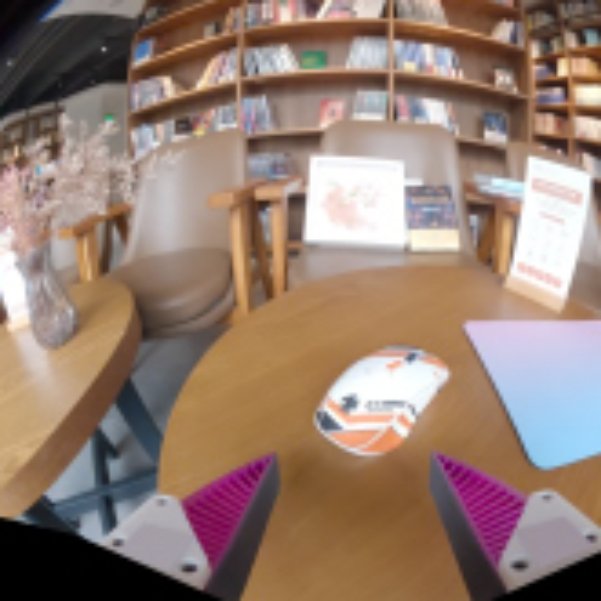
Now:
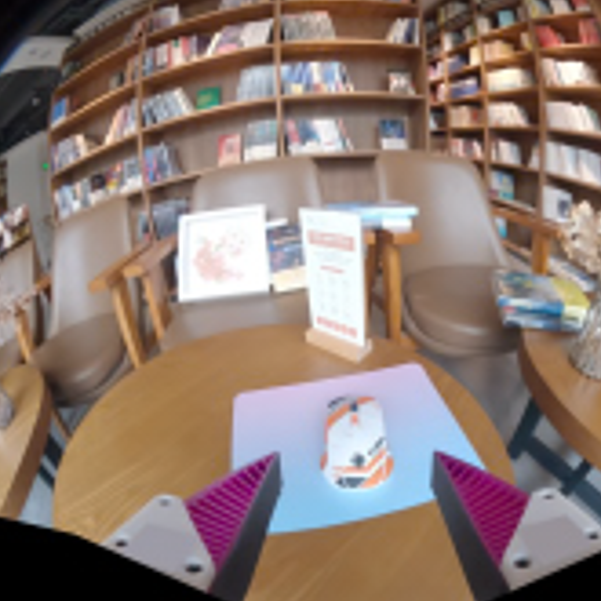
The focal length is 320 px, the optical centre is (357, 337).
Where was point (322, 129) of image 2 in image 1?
[431, 109]
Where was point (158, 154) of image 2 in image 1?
[257, 106]
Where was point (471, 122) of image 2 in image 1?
[556, 130]
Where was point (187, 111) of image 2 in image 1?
[292, 68]
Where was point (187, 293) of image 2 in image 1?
[314, 234]
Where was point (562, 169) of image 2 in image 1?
out of view
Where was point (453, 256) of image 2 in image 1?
hidden
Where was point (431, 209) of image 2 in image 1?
hidden
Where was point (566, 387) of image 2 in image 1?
out of view
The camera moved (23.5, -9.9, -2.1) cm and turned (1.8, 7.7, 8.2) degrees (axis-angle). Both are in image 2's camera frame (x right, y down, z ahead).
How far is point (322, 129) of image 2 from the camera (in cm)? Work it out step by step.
Match in image 1: (431, 109)
Lens distortion: too large to triangulate
Estimated depth ≈ 150.8 cm
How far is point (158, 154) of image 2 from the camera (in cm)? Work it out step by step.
Match in image 1: (257, 106)
Lens distortion: too large to triangulate
Estimated depth ≈ 135.1 cm
